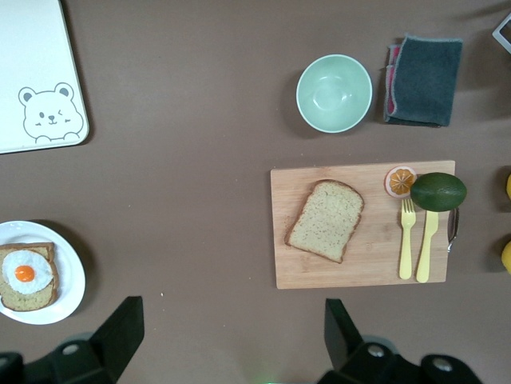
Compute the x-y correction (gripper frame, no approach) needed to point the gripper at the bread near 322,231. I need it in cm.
13.6 centimeters to the right / 6.0 centimeters down
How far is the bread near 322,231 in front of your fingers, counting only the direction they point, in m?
0.409 meters
